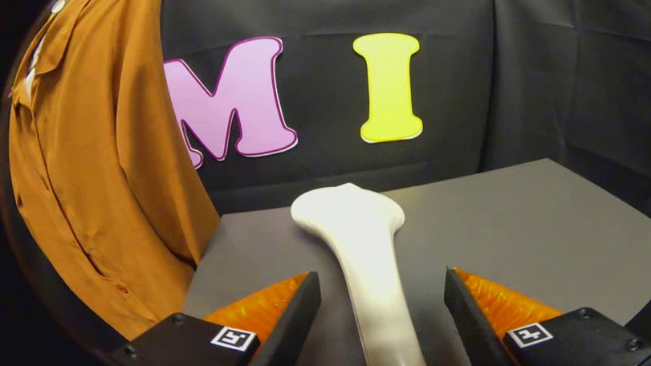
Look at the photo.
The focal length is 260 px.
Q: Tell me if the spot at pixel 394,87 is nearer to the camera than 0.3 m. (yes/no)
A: No.
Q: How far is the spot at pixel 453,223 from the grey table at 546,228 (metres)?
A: 0.104 m.
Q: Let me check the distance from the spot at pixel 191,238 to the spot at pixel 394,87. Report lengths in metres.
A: 0.613 m.
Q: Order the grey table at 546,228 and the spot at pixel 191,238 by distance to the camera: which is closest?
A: The grey table at 546,228.
